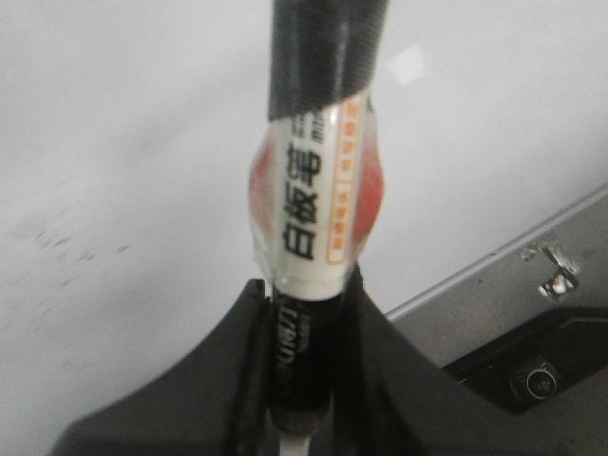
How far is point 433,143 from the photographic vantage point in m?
0.302

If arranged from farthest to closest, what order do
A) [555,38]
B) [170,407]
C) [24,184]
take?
[555,38] → [24,184] → [170,407]

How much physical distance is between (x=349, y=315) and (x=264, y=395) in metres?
0.023

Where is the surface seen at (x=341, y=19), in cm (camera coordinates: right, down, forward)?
(0.5, -2.8, 6.9)

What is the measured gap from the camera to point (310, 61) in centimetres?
7.3

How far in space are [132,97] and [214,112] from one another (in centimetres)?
3.9

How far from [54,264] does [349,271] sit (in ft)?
0.696

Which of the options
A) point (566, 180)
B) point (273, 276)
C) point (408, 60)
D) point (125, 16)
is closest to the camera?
point (273, 276)

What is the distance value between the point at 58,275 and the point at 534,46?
0.305 meters

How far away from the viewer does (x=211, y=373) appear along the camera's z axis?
0.247 ft

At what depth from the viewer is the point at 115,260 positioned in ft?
0.872

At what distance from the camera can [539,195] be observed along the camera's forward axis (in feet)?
1.266

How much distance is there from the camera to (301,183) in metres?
0.082

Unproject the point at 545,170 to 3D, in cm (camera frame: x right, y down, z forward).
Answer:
(18.8, -2.8, 36.7)

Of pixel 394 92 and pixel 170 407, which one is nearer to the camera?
pixel 170 407

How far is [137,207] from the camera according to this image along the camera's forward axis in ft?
0.817

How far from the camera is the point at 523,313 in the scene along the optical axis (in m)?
1.056

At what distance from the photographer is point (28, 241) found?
23.7cm

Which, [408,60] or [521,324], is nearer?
[408,60]

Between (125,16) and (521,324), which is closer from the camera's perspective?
(125,16)

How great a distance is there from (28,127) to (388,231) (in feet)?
0.764

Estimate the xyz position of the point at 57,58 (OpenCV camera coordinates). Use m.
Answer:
(-0.100, -0.060, 0.189)

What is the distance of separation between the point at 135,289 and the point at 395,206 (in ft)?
0.588
